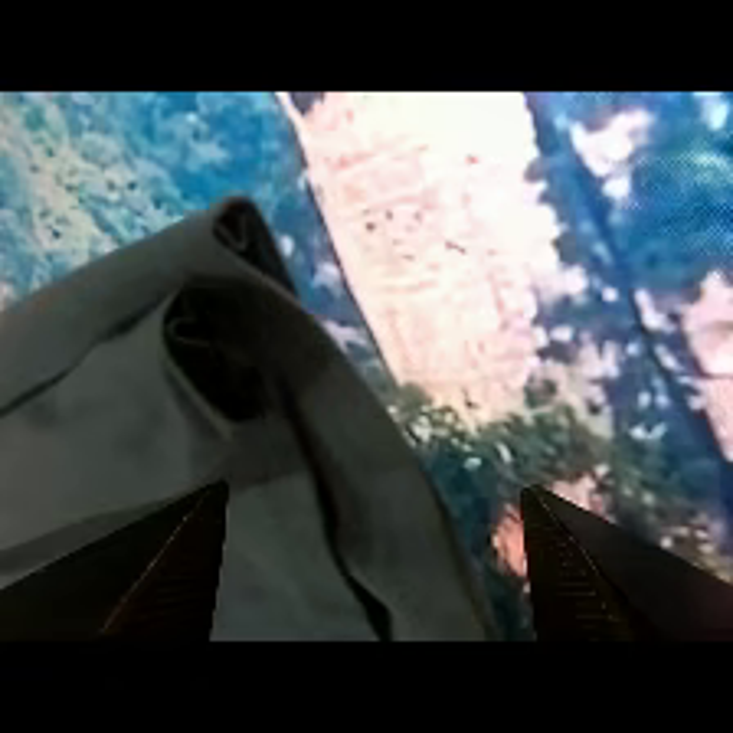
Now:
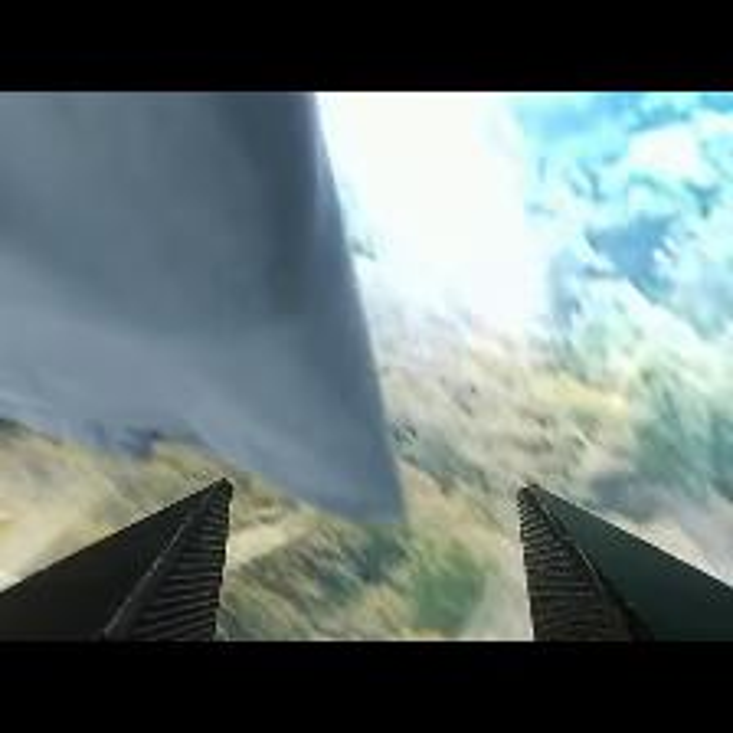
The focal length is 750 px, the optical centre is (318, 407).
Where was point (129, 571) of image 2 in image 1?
on the gripper
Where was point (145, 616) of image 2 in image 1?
on the gripper
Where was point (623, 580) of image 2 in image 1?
on the gripper
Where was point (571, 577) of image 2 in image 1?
on the gripper
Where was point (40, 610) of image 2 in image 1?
on the gripper
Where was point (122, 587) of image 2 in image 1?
on the gripper
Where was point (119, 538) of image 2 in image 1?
on the gripper
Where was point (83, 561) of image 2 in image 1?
on the gripper
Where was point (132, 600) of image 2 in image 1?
on the gripper
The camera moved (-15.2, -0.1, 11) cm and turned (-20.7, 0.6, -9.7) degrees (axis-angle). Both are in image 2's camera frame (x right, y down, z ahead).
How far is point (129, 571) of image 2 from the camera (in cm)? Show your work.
Match in image 1: it moves with the camera, so can't triangulate
Depth ≈ 12.9 cm
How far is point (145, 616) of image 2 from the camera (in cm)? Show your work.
Match in image 1: it moves with the camera, so can't triangulate
Depth ≈ 12.8 cm
